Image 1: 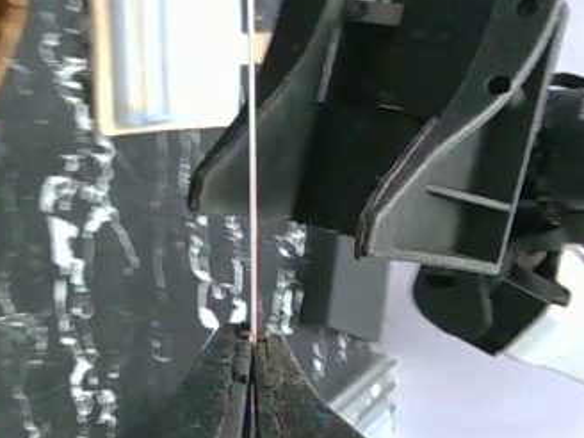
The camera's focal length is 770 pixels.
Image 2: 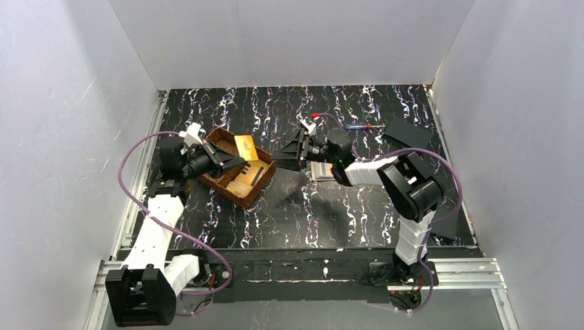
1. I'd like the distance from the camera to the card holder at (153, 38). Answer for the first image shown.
17.1 inches.
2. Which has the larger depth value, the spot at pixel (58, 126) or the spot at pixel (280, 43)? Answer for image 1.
The spot at pixel (58, 126).
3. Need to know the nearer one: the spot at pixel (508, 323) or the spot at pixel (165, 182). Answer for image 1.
The spot at pixel (508, 323).
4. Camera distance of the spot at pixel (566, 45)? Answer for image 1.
31.9 inches.
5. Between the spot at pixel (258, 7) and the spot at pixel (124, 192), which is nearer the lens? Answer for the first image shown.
The spot at pixel (124, 192).
